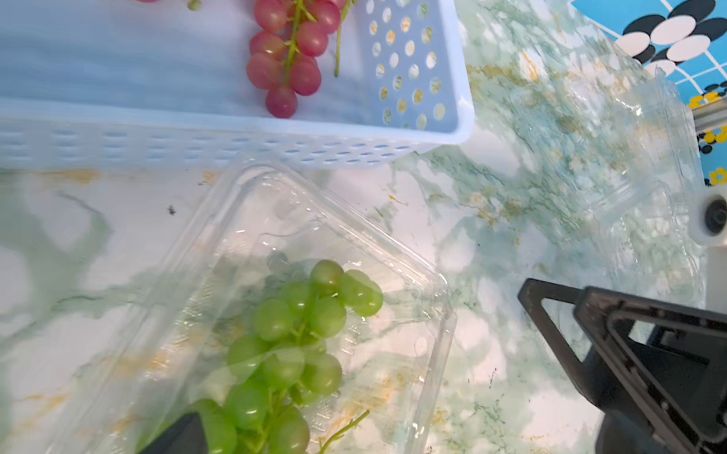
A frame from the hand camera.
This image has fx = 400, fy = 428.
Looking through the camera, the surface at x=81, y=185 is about 7.5 inches away.
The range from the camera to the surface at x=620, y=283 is 17.2 inches.
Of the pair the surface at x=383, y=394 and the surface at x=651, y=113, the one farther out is the surface at x=651, y=113.
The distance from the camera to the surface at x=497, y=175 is 13.8 inches.
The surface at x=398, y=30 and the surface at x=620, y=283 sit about 14.8 inches from each other.
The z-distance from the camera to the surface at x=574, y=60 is 18.6 inches.
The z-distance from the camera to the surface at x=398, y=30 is 9.8 inches.
